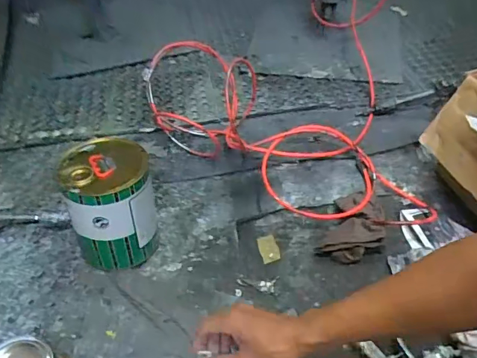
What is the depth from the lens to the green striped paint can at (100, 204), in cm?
83.4
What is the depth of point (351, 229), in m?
0.836
